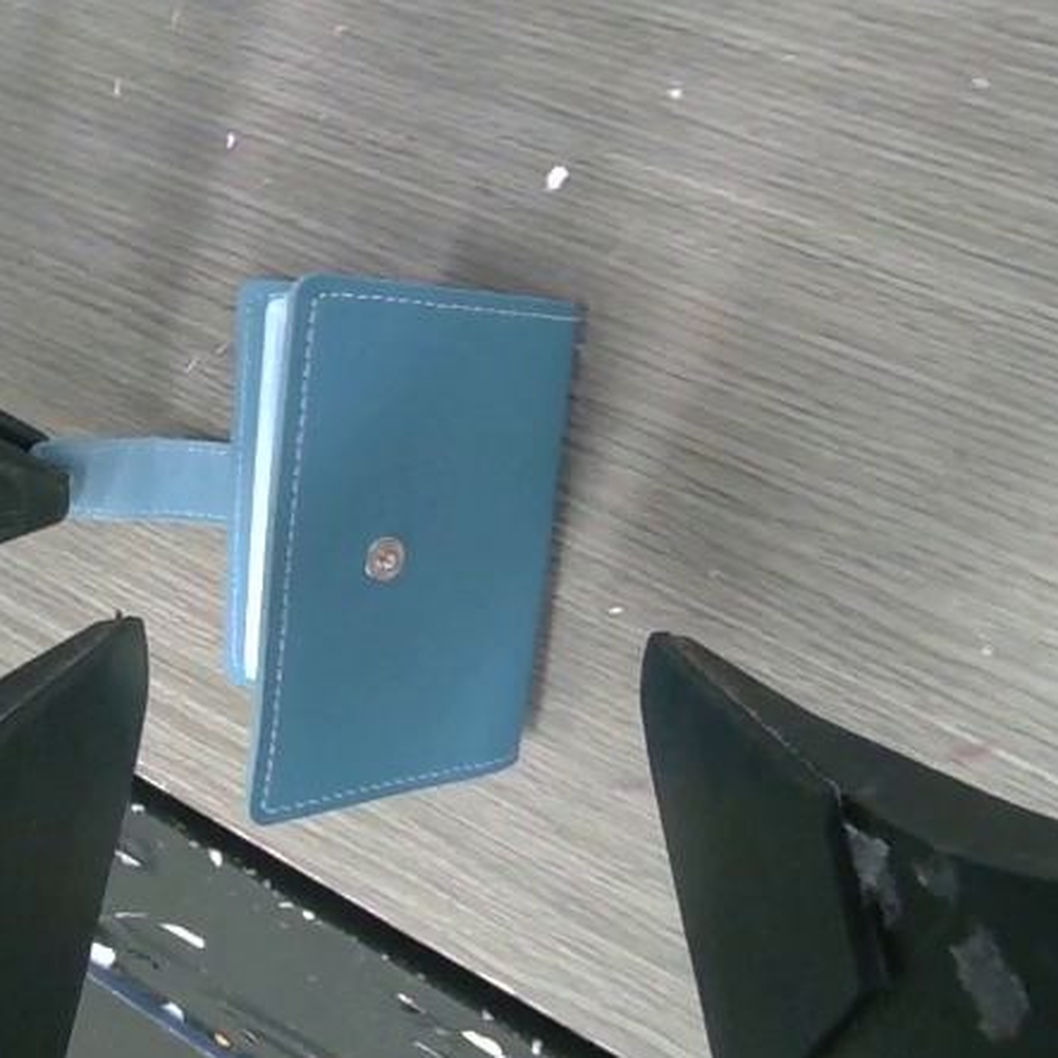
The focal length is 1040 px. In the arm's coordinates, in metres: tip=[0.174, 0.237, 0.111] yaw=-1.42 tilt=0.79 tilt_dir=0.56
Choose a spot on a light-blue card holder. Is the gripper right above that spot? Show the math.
Light-blue card holder: pixel (380, 478)
Spot straight below the gripper: (539, 551)
Offset right in the picture ≈ -0.019 m
Offset up in the picture ≈ 0.020 m
Picture right, in the arm's axes = (cos(yaw), sin(yaw)) = (cos(-1.42), sin(-1.42)) = (0.150, -0.989)
Picture up, in the arm's axes = (-sin(yaw), cos(yaw)) = (0.989, 0.150)
Move = offset right × picture right + offset up × picture up = -0.019 × (0.150, -0.989) + 0.020 × (0.989, 0.150) = (0.017, 0.022) m
Goal = tip + move = (0.174, 0.237) + (0.017, 0.022) = (0.191, 0.259) m
Distance to move = √(0.017² + 0.022²) = 0.028 m
Lined up (within 0.02 m)? 0.028 ≥ 0.02, so no
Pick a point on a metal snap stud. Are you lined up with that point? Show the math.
Metal snap stud: pixel (388, 555)
Spot straight below the gripper: (539, 551)
Offset right in the picture ≈ -0.019 m
Offset up in the picture ≈ 0.005 m
Picture right, in the arm's axes = (cos(yaw), sin(yaw)) = (cos(-1.42), sin(-1.42)) = (0.150, -0.989)
Picture up, in the arm's axes = (-sin(yaw), cos(yaw)) = (0.989, 0.150)
Move = offset right × picture right + offset up × picture up = -0.019 × (0.150, -0.989) + 0.005 × (0.989, 0.150) = (0.002, 0.020) m
Goal = tip + move = (0.174, 0.237) + (0.002, 0.020) = (0.176, 0.257) m
Distance to move = √(0.002² + 0.020²) = 0.02010 m
Lined up (within 0.02 m)? 0.02010 ≥ 0.02, so no
